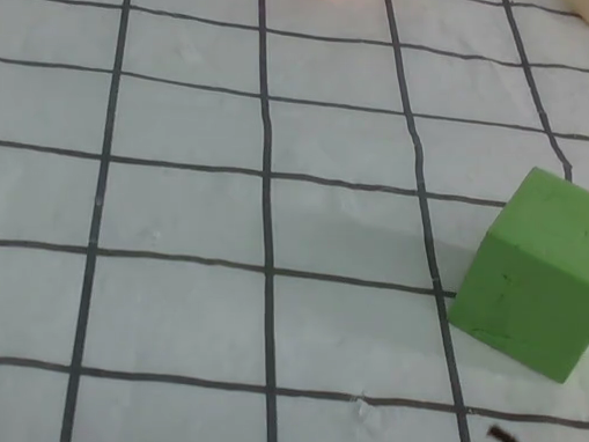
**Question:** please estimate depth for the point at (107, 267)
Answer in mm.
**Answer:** 269 millimetres.

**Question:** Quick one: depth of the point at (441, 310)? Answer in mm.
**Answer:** 283 millimetres.

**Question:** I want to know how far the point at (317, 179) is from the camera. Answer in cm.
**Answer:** 31.3 centimetres.

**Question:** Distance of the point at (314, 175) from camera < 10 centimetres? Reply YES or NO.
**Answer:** NO.

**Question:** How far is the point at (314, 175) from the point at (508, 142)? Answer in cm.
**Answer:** 7.2 centimetres.

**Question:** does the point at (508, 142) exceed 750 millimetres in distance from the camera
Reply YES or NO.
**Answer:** NO.

